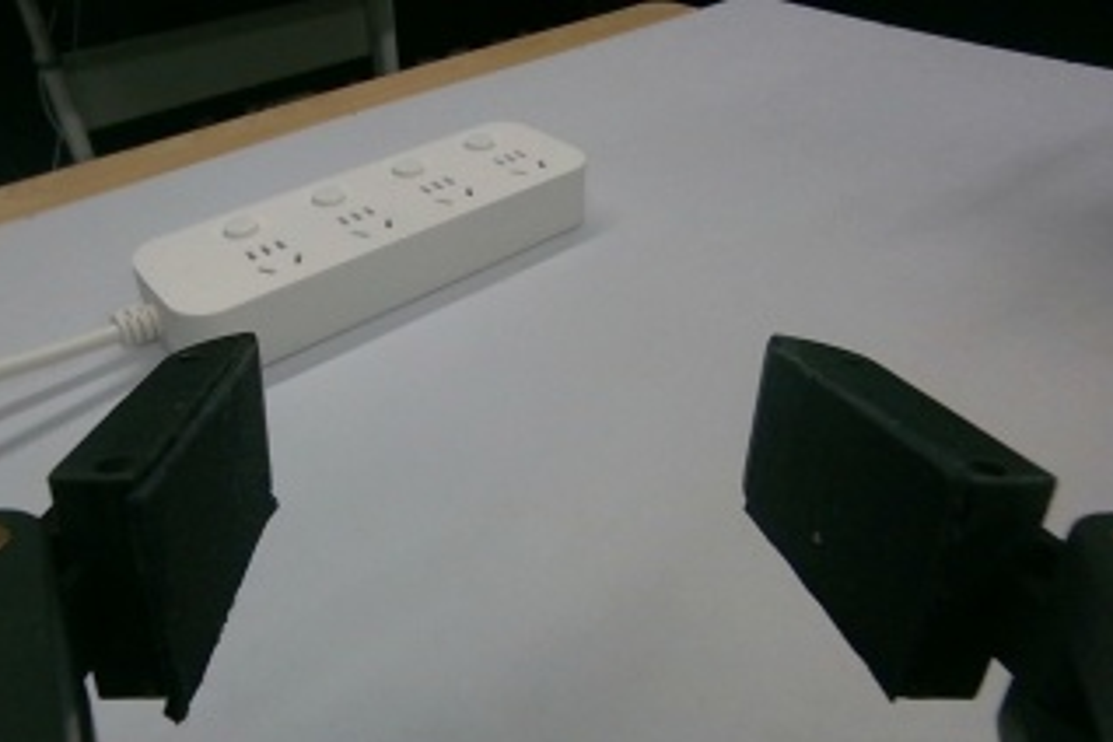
What's your best estimate of how long the power strip is, in inches?
7.8 inches.
